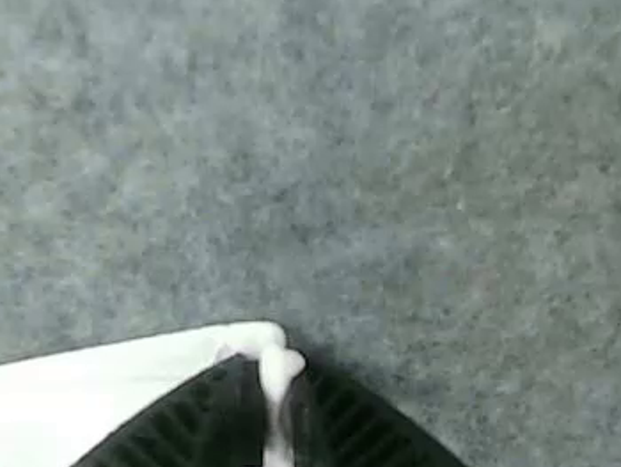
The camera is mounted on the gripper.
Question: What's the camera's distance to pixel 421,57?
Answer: Roughly 0.106 m

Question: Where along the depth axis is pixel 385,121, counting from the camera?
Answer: Roughly 0.108 m

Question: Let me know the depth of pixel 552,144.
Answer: Roughly 0.109 m

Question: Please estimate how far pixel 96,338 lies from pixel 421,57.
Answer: Roughly 0.061 m

